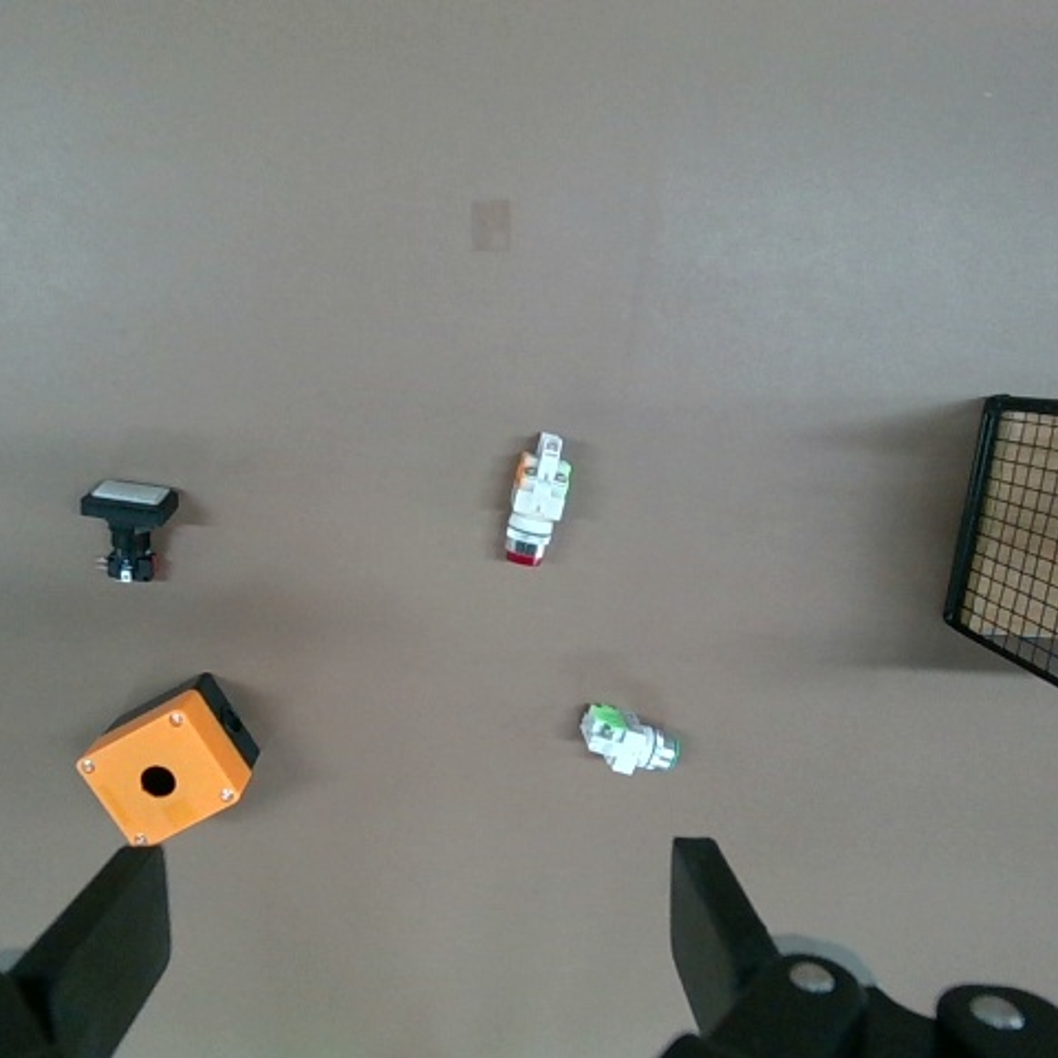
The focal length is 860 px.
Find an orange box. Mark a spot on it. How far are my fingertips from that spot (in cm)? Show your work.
Where the fingertips would meet: pixel (425, 861), depth ≈ 16.4 cm
Orange box: pixel (175, 761), depth ≈ 52.1 cm
Forward = object depth − fingertip depth = 52.1 − 16.4 = 35.7 cm
Right of the fingertips ≈ -17.5 cm
Down from the fingertips ≈ 7.4 cm
Total distance = √(forward² + right² + down²) = √(35.7² + (-17.5)² + 7.4²) = 40.4 cm
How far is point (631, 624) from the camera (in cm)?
57.8
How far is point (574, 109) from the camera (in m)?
0.505
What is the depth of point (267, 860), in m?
0.612
